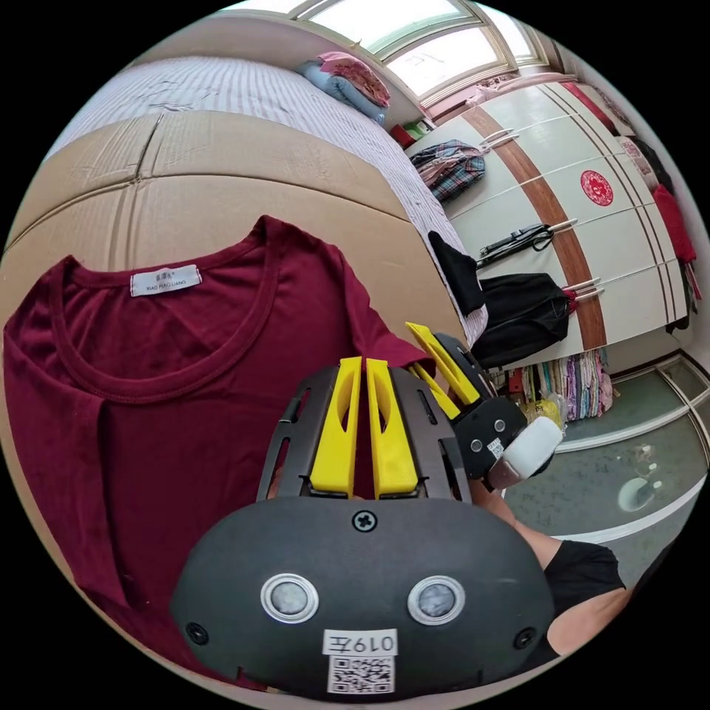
Is the spot at (251, 420) in front of the spot at (287, 389), as seen from the camera? True or false? true
I need to know if the spot at (180, 301) is closer than 30 cm to the camera. True or false? true
At what distance from the camera does the spot at (505, 261) appear (cm)? 151.3
Which has the larger depth value, the spot at (502, 265) or the spot at (349, 366)? spot at (502, 265)
Depth of the spot at (393, 174) from the viewer (cm)? 74.1
